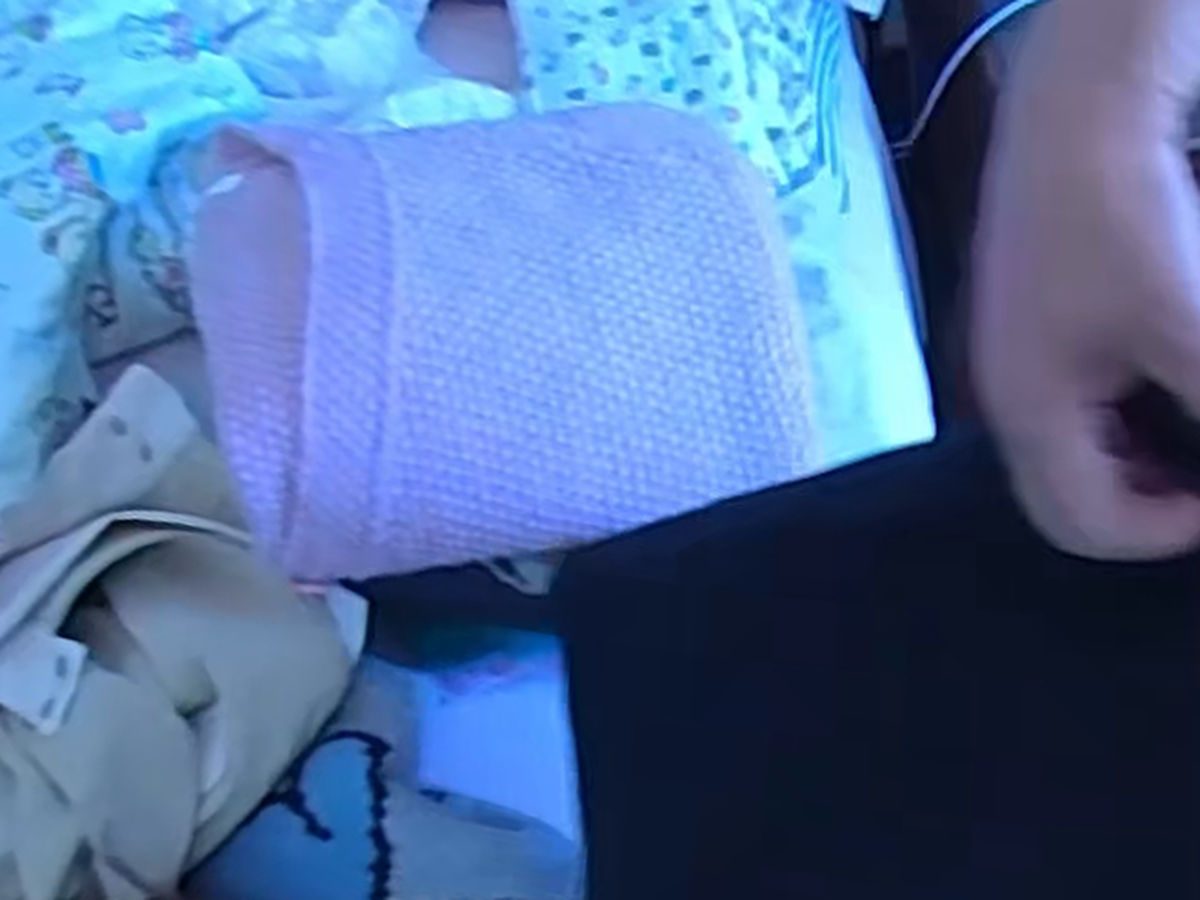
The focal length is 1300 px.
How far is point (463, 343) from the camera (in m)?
0.588
